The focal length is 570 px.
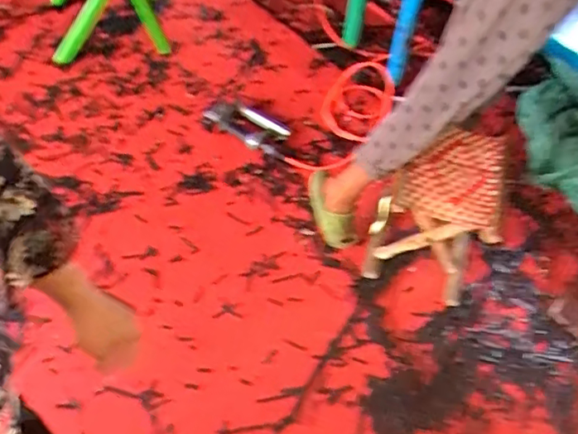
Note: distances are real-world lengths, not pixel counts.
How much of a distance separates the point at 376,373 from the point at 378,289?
9.40 inches

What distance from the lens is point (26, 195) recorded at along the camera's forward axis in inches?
18.32

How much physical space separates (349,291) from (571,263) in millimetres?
619

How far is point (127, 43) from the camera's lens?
7.272 feet

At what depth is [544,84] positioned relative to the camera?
160.4 cm

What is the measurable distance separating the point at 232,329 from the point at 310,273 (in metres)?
0.25

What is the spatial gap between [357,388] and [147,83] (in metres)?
1.26

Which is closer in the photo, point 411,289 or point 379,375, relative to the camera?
point 379,375

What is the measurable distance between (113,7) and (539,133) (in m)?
1.69

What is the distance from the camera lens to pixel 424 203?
48.79 inches

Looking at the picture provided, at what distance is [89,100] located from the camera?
74.30 inches

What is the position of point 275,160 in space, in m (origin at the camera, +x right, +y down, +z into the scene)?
(-0.042, -0.174, 1.742)

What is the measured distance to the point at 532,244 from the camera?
4.950 ft

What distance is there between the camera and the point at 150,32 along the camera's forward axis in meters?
2.11

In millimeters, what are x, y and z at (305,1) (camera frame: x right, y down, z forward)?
(70, -886, 2337)

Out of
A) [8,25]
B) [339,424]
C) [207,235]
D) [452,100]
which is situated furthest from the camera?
[8,25]

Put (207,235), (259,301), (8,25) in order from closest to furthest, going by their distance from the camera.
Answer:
1. (259,301)
2. (207,235)
3. (8,25)

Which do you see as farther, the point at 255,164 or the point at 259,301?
the point at 255,164

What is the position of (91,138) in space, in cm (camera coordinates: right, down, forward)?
(-63.3, -25.1, 182.4)

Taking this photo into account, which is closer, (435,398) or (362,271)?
(435,398)

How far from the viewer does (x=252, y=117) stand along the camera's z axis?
1.88 metres

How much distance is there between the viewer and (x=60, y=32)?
215.9cm

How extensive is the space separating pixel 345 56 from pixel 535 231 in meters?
0.78
